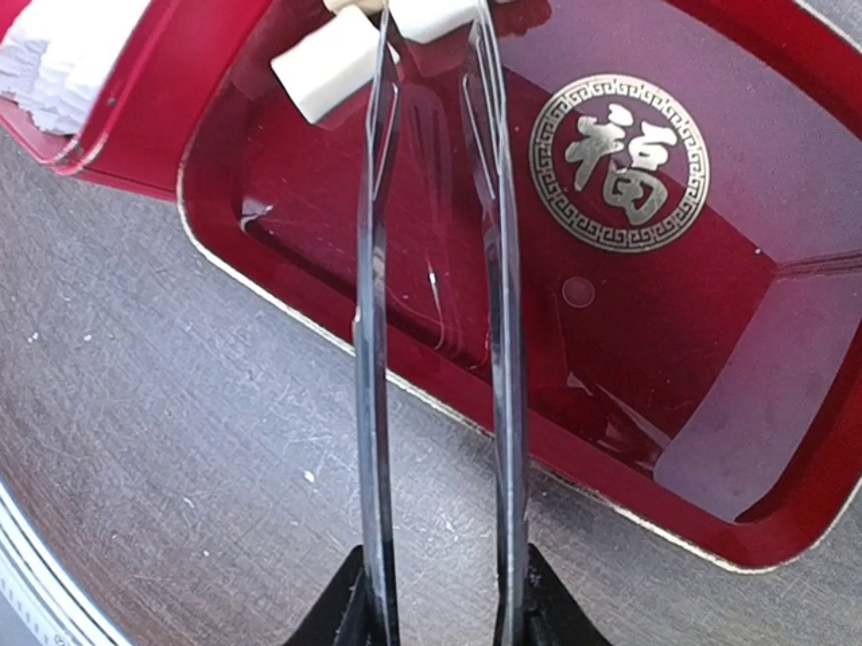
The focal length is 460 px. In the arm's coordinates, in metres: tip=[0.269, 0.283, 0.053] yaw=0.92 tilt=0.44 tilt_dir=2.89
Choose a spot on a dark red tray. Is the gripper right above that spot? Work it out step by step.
Dark red tray: at (692, 335)
Going straight down, the gripper lands at: (469, 492)
Offset right in the image ≈ 0.068 m
Offset up in the image ≈ 0.048 m
Image right, in the arm's axes = (cos(yaw), sin(yaw)) = (cos(0.92), sin(0.92)) = (0.606, 0.796)
Image up, in the arm's axes = (-sin(yaw), cos(yaw)) = (-0.796, 0.606)
Move = offset right * image right + offset up * image up = 0.068 * (0.606, 0.796) + 0.048 * (-0.796, 0.606) = (0.003, 0.083) m
New position = tip + move = (0.269, 0.283) + (0.003, 0.083) = (0.272, 0.366) m
Length of the move = sqrt(0.003^2 + 0.083^2) = 0.083 m
Lined up (within 0.02 m)? 0.083 >= 0.02, so no
